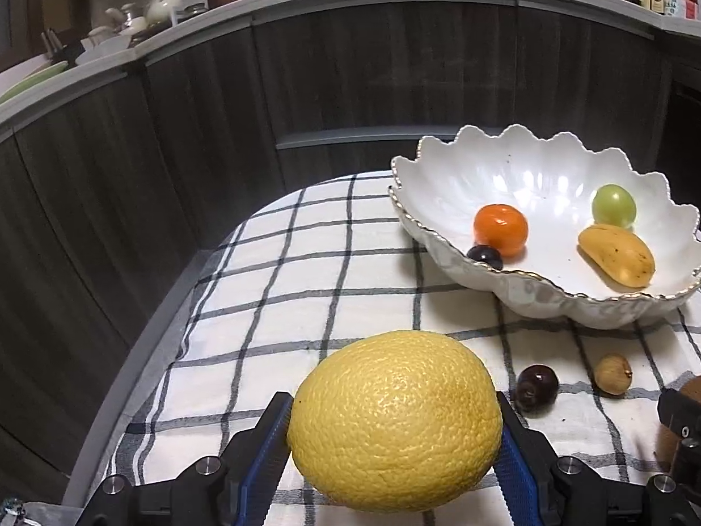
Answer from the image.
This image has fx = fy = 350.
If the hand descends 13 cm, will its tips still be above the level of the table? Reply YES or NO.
NO.
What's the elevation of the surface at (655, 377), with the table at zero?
Measured up from the table, the surface at (655, 377) is at 0.0 cm.
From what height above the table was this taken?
The camera is 17.7 cm above the table.
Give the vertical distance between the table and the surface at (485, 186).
Relative to the table, the height of the surface at (485, 186) is 2.0 cm.
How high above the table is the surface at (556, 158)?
Measured up from the table, the surface at (556, 158) is at 5.0 cm.
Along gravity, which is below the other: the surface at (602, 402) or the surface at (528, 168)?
The one that's lower is the surface at (602, 402).
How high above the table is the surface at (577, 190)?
Relative to the table, the height of the surface at (577, 190) is 2.5 cm.
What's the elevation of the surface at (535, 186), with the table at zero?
The surface at (535, 186) is 1.9 cm above the table.
